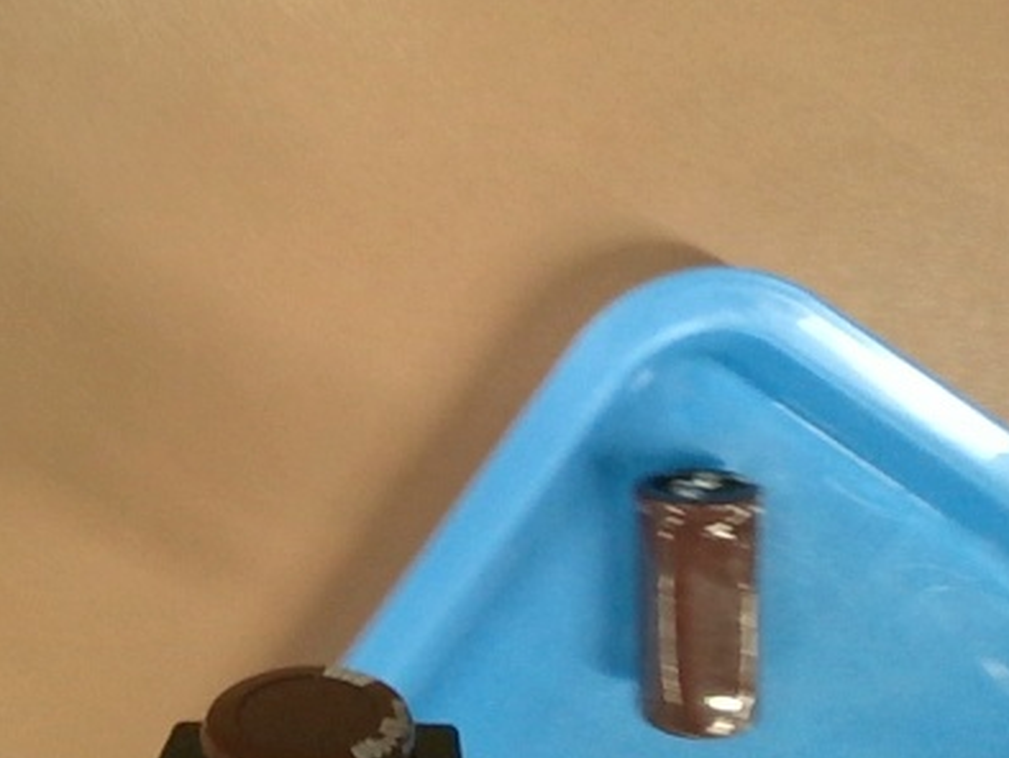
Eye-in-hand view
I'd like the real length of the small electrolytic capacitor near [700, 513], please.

About 6.4 centimeters.

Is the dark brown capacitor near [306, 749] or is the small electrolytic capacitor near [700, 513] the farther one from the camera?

The small electrolytic capacitor.

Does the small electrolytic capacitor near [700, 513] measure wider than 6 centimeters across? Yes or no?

No.

